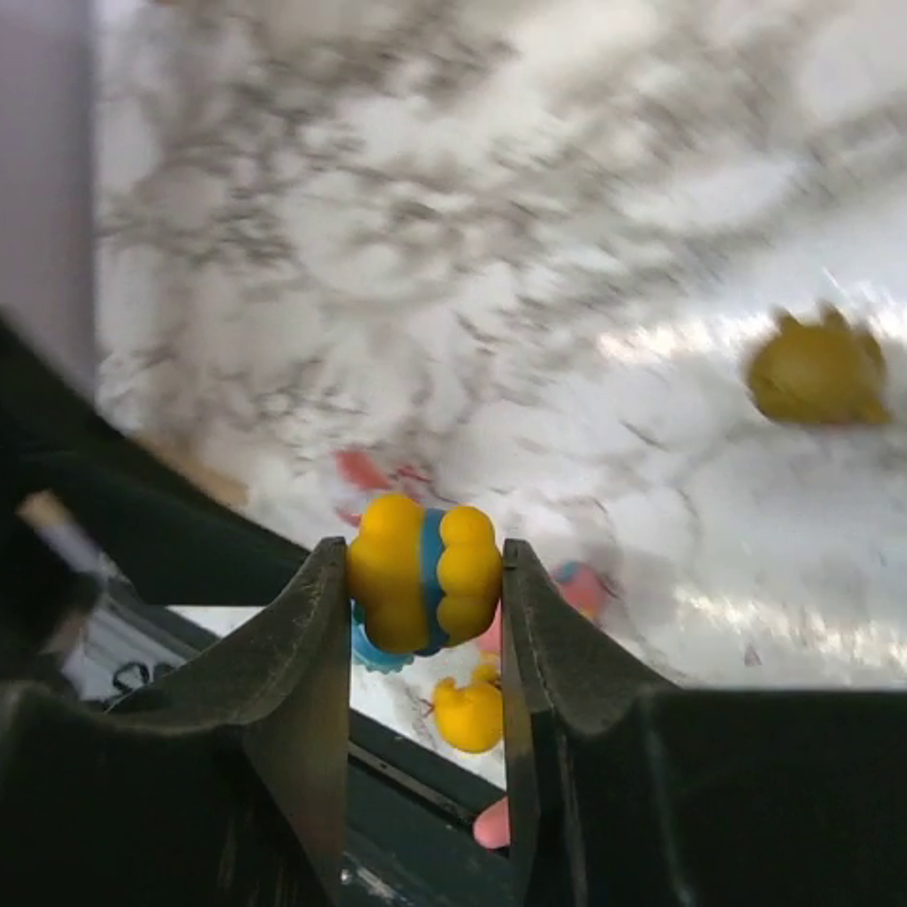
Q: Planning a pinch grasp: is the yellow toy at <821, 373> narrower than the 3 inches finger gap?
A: Yes.
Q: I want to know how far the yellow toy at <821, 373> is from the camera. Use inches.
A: 8.9 inches.
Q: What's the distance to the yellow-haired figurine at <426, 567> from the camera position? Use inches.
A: 5.2 inches.
